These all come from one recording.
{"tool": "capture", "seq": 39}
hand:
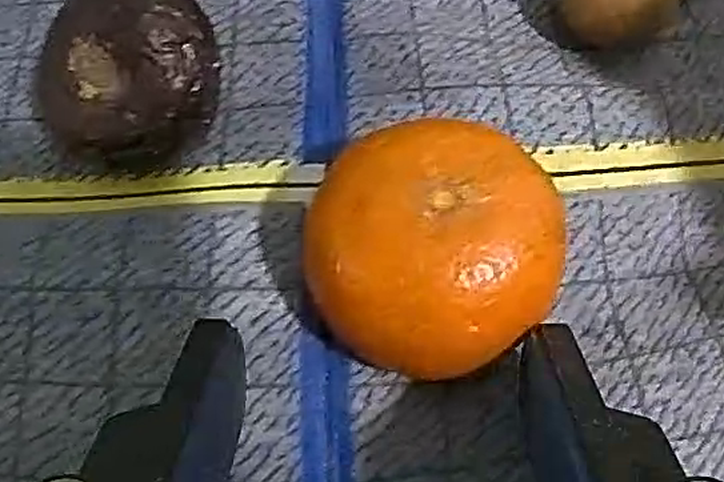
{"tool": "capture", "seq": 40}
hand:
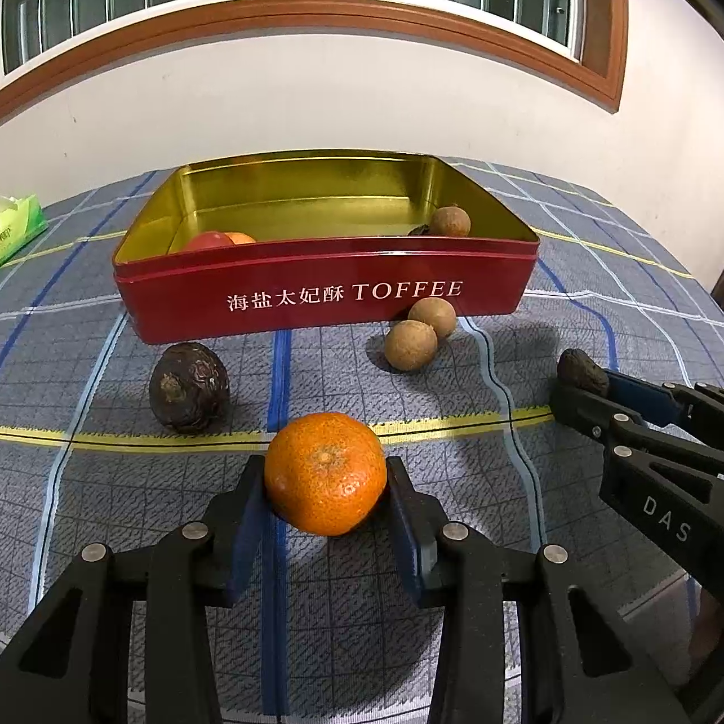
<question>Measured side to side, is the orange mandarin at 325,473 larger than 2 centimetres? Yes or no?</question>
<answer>yes</answer>
